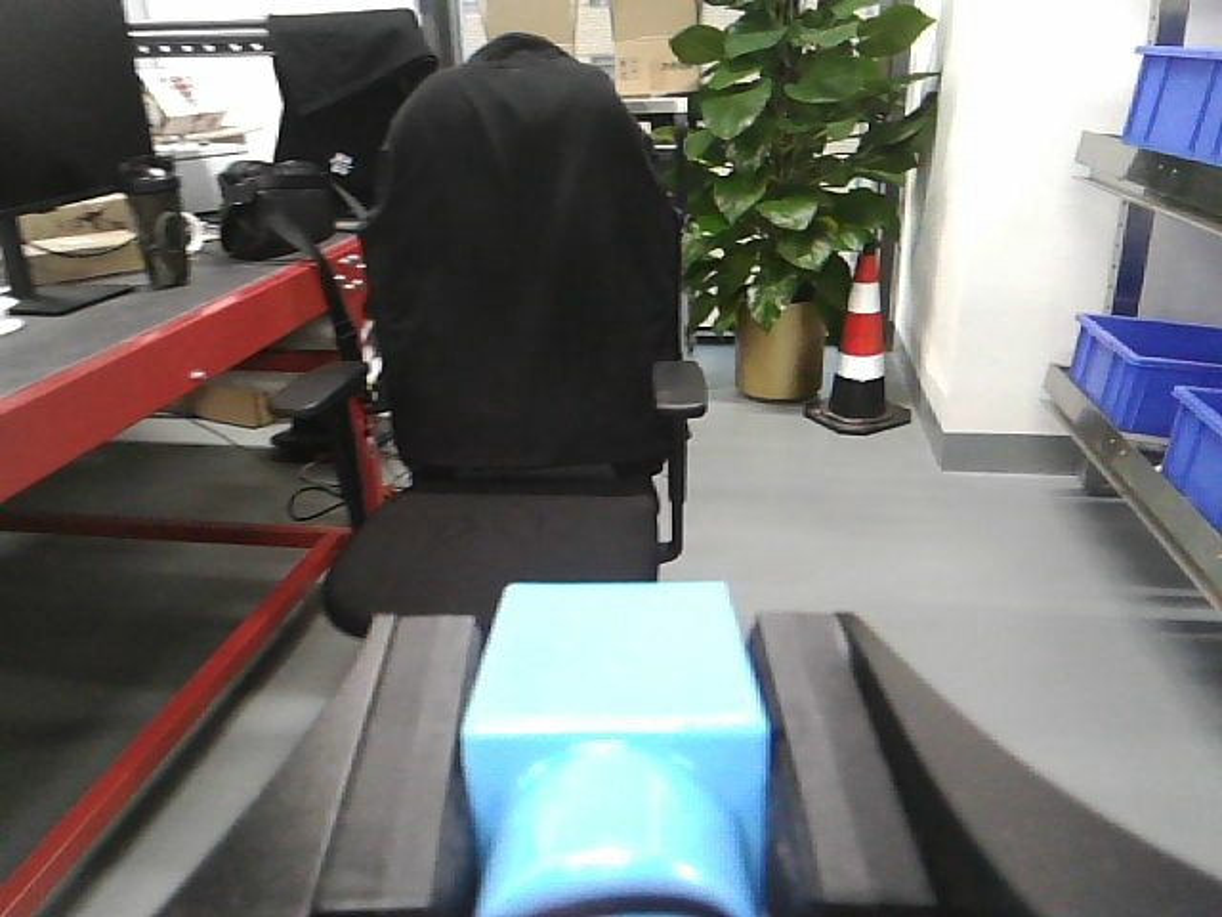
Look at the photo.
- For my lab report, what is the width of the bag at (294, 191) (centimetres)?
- The bag at (294, 191): about 17.2 centimetres.
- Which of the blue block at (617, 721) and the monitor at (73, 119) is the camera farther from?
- The monitor, I'd say.
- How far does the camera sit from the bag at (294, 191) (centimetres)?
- Roughly 180.1 centimetres from the viewpoint.
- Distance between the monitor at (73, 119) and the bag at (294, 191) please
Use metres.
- About 0.391 metres, straight-line.
